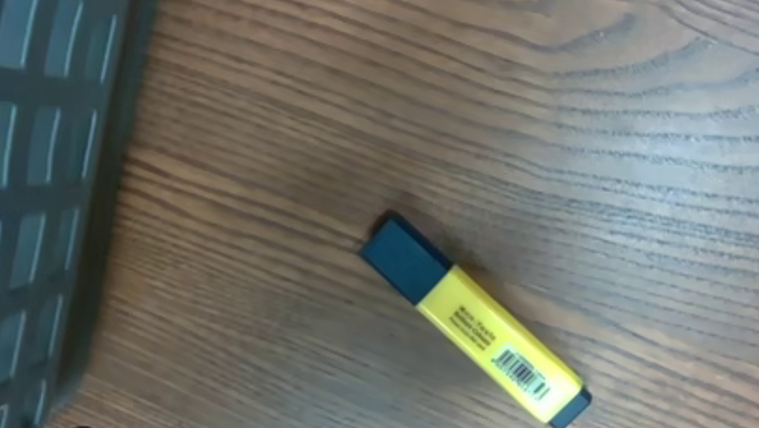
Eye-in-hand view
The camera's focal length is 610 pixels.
Query: Let's figure out how wide the highlighter near (405,258) is.
Result: Somewhere near 0.024 meters.
